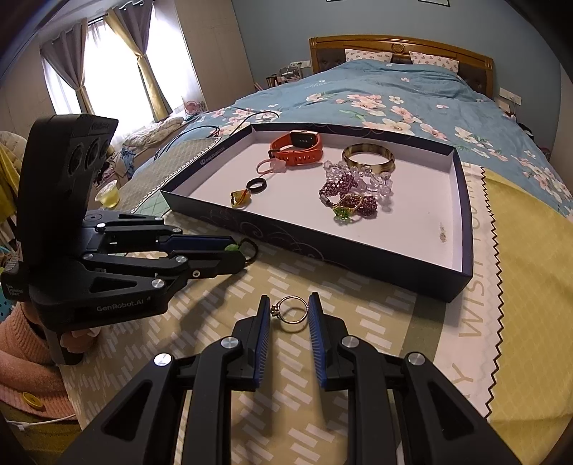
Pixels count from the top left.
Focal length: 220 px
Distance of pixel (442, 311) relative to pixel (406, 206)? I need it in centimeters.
10.0 cm
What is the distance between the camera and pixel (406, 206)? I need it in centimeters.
17.3 cm
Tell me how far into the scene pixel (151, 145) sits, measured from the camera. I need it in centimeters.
164.0 cm
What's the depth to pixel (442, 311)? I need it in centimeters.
11.0 cm
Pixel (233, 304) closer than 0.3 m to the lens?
yes
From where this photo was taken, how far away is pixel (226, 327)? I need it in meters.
0.135 m
